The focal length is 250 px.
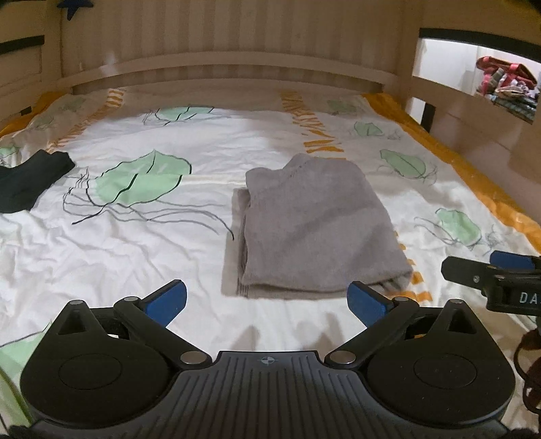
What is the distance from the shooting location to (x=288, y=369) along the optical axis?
0.06 metres

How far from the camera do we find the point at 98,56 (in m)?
0.88

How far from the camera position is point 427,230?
373mm

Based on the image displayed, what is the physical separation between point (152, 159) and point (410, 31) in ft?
4.27

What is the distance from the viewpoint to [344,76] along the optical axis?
109.5 cm

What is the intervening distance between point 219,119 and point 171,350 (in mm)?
759

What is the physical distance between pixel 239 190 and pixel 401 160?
45.2cm

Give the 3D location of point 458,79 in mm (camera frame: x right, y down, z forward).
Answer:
(1214, -910, 1096)

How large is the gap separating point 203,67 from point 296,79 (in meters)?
0.46

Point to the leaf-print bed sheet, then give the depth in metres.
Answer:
(117, 256), 0.295 metres

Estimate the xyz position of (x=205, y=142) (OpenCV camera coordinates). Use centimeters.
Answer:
(-17.0, -20.3, 62.6)

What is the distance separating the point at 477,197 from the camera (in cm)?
47.6

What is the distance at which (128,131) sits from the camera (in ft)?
2.28

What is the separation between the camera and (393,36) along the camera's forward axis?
0.95 metres

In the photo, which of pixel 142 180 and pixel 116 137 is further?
pixel 116 137

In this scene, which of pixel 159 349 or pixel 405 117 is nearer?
pixel 159 349

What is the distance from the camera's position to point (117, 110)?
2.947 ft

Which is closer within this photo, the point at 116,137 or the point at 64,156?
the point at 64,156
